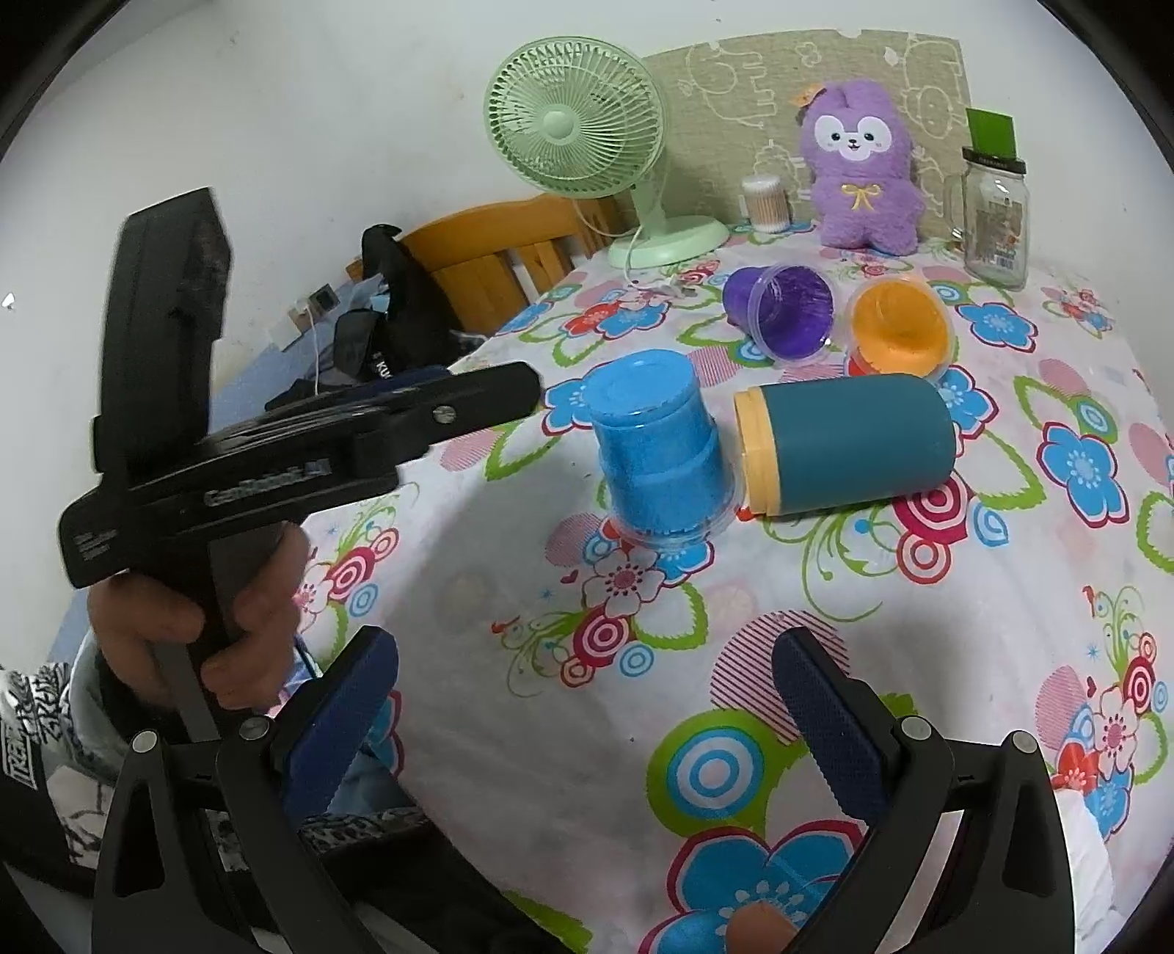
Question: Next: overall length of the blue cup at pixel (666, 472).
Answer: 3.9 inches.

Question: In the real world, how wide is the blue cup at pixel (666, 472)?
Answer: 2.3 inches.

Question: Find the distance between the purple cup at pixel (784, 306) and the camera.
Answer: 12.0 inches.

Question: How far away does the blue cup at pixel (666, 472) sit from the point where this was shot?
Answer: 7.9 inches.

Question: Say the depth of the beige patterned board at pixel (743, 140).
Answer: 17.0 inches.

